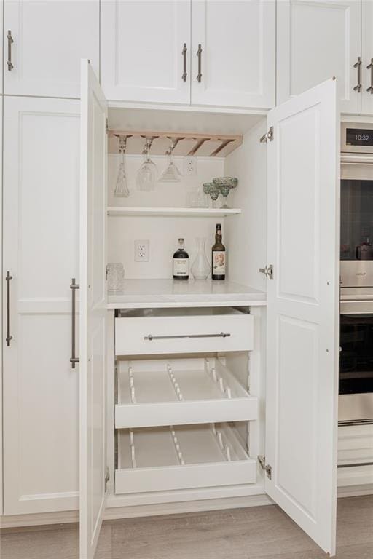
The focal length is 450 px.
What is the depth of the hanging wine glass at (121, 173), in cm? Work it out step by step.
Endpoints: (121, 135), (121, 197)
Real size ≈ 33.2 cm
Apparent size = 197 - 135 = 62 px
Distance from the camera = focal length × real size / apparent size = 450 × 33.2 / 62 = 241.0 cm
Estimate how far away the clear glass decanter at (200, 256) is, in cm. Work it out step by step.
Endpoints: (200, 237), (200, 280)
Real size ≈ 24.9 cm
Apparent size = 280 - 237 = 43 px
Distance from the camera = focal length × real size / apparent size = 450 × 24.9 / 43 = 260.6 cm
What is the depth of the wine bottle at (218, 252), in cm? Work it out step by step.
Endpoints: (218, 223), (218, 280)
Real size ≈ 32.7 cm
Apparent size = 280 - 223 = 57 px
Distance from the camera = focal length × real size / apparent size = 450 × 32.7 / 57 = 258.2 cm
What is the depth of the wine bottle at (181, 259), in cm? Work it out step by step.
Endpoints: (181, 237), (180, 280)
Real size ≈ 24.3 cm
Apparent size = √((181 - 180)² + (280 - 237)²) = 43 px
Distance from the camera = focal length × real size / apparent size = 450 × 24.3 / 43 = 254.3 cm
